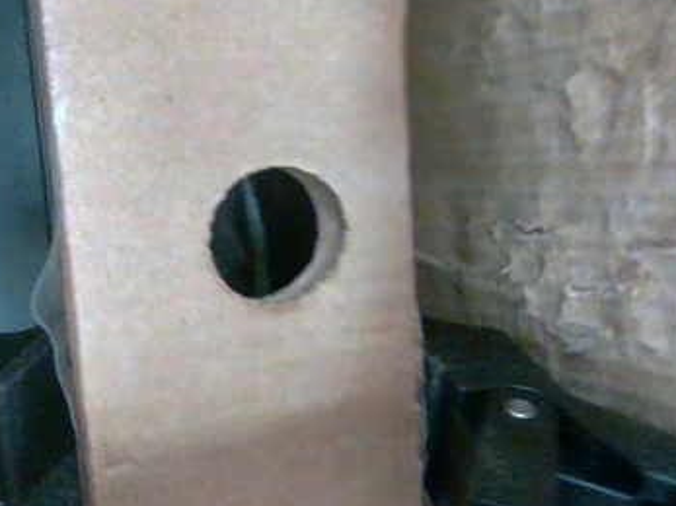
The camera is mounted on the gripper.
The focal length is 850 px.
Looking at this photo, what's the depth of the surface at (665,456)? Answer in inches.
4.4in
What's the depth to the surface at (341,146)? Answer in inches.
4.9in
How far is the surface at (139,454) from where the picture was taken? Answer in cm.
11.4cm
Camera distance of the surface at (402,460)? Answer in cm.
13.0cm
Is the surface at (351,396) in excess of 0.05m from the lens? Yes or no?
Yes
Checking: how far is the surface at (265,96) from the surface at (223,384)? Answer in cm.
4.1cm
